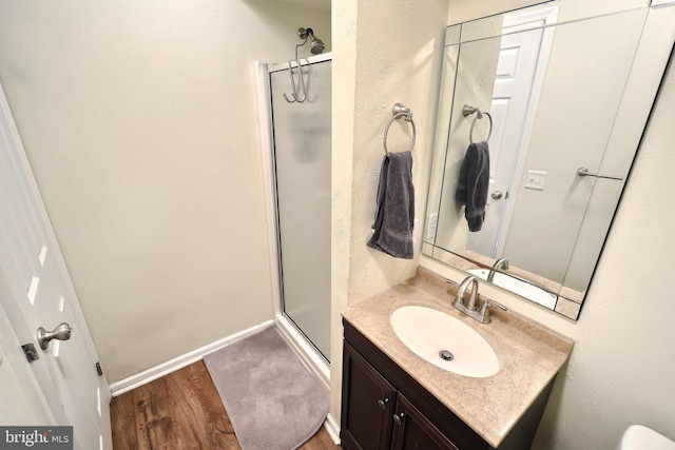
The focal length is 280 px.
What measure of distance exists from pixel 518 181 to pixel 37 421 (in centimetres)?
154

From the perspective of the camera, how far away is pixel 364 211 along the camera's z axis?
1081 millimetres

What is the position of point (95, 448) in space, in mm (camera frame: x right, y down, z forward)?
(-961, 888, 1108)

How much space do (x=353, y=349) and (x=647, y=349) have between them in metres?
0.90

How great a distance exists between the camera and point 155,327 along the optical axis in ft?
5.53

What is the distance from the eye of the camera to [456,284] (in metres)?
1.19

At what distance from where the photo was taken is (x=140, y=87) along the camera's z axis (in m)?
1.30

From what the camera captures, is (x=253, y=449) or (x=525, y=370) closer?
(x=525, y=370)

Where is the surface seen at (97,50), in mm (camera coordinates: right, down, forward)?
(-1016, -741, 1182)

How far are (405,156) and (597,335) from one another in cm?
83

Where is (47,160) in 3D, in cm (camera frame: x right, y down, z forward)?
(-123, -27, 119)

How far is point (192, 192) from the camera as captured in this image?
1560 mm

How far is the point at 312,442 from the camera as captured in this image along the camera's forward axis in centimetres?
144

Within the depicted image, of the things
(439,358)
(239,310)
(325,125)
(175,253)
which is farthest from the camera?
(239,310)

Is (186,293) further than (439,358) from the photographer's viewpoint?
Yes

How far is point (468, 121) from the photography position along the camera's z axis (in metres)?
1.11

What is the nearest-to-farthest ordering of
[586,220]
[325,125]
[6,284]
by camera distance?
[6,284] → [586,220] → [325,125]

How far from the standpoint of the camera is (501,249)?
1099 mm

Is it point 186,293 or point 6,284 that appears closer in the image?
point 6,284

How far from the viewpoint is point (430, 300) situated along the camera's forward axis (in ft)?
3.97

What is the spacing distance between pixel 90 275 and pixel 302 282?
1097 millimetres

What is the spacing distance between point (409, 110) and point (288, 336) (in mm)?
1686

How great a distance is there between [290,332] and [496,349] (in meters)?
1.39
